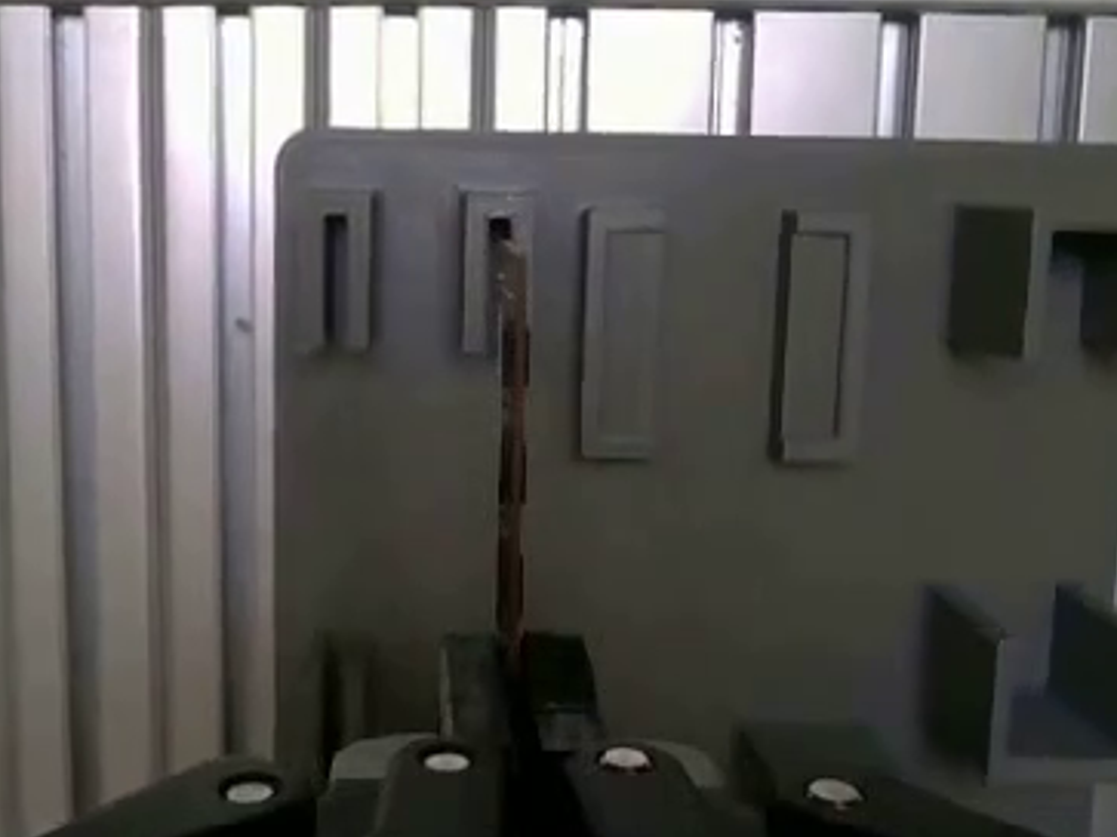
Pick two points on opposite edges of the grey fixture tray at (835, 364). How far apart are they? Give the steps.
Actual span ≈ 14.2 cm
Edges: (729, 720), (747, 139)
Span in pixels = √((747 − 729)² + (720 − 139)²) = 581 px
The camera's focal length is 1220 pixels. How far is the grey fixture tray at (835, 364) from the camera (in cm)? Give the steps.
Depth = focal length × actual span / span in pixels = 1220 × 14.2 / 581 = 29.8 cm
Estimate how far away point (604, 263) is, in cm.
27.9
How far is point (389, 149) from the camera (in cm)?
28.3
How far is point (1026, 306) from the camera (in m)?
0.25
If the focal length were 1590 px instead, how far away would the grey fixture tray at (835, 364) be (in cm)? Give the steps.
Depth = focal length × actual span / span in pixels = 1590 × 14.2 / 581 = 38.9 cm
